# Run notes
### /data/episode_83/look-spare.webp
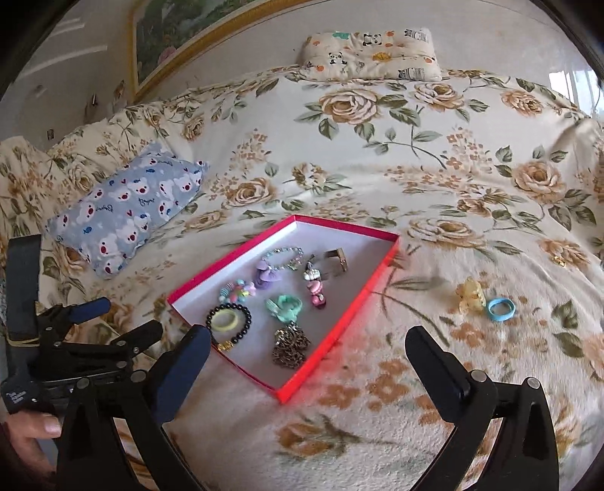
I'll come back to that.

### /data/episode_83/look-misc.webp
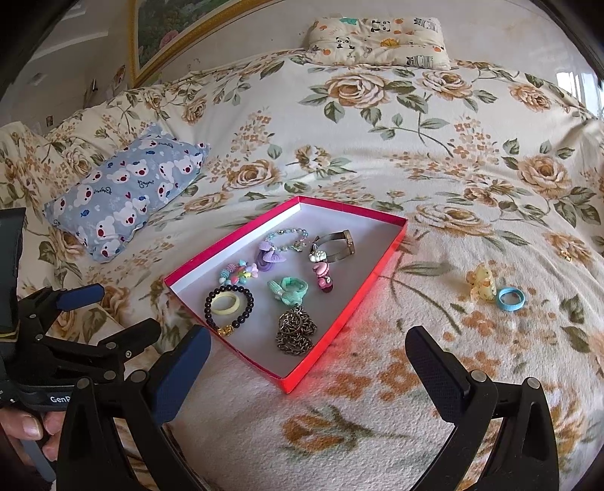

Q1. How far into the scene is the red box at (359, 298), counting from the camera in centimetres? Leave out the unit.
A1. 22.4

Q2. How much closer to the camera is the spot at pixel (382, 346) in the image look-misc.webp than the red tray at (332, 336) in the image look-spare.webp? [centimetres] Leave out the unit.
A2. 2.9

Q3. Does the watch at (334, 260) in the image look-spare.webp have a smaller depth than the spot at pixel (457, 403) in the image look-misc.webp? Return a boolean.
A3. False

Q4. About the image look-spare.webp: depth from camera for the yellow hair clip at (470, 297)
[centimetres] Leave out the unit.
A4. 20.7

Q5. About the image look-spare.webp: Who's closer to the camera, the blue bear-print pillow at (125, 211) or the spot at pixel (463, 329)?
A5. spot at pixel (463, 329)

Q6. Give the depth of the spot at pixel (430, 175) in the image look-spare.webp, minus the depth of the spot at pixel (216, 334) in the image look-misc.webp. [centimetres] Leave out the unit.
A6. 32.6

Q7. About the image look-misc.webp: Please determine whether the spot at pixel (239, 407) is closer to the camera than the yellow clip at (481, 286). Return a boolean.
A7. True

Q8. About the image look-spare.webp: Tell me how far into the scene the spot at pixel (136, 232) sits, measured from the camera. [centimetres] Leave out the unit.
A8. 55.2

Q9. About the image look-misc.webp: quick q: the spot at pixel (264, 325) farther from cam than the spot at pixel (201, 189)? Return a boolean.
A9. False

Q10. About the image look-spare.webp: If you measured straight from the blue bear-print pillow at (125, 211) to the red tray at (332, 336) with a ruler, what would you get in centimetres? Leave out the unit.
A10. 66.4

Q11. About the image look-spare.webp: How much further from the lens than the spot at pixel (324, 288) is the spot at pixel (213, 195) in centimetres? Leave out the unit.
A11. 42.5

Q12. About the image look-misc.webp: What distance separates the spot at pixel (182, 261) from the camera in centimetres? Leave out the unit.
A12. 35.5

